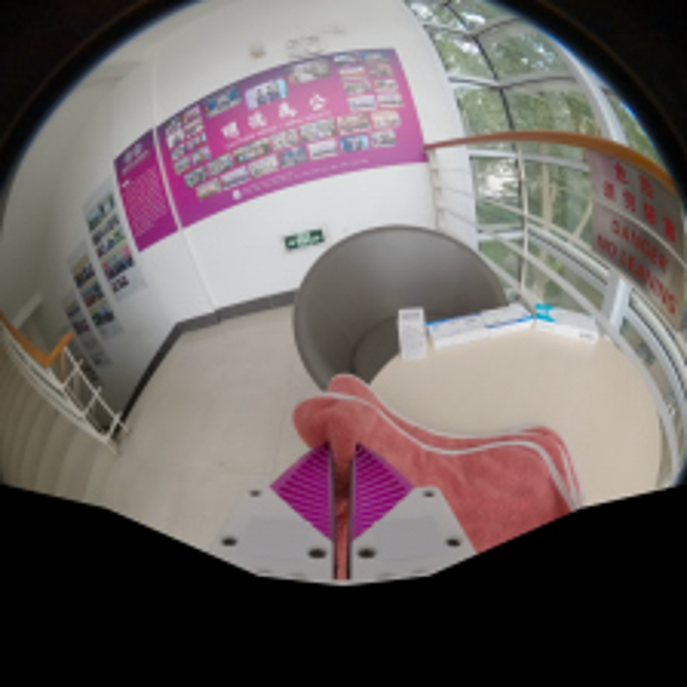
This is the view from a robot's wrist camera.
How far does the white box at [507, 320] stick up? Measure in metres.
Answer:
approx. 0.018m
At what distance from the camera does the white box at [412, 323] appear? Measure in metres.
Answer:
approx. 0.424m
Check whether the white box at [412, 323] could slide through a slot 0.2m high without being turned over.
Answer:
yes
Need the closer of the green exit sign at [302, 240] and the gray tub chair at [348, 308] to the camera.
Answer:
the gray tub chair
